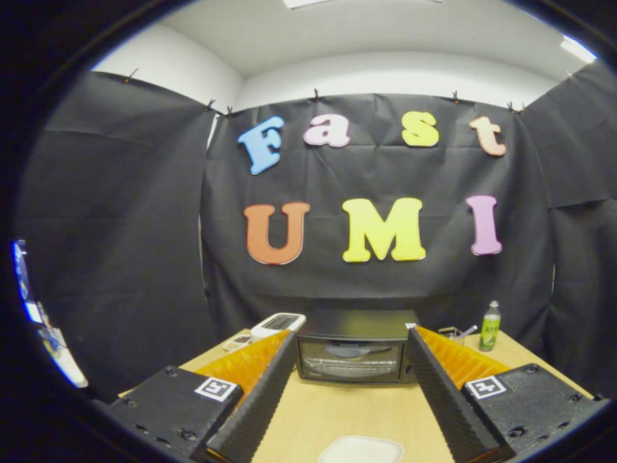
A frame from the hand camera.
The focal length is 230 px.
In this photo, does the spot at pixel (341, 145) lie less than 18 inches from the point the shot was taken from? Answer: No
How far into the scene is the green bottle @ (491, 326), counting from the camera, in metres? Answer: 0.472 metres
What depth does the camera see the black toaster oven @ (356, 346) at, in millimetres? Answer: 451 millimetres
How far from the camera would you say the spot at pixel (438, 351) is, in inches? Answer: 3.6 inches
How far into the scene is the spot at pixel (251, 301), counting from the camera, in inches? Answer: 37.3 inches
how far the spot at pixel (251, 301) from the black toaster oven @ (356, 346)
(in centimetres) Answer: 61.9 centimetres
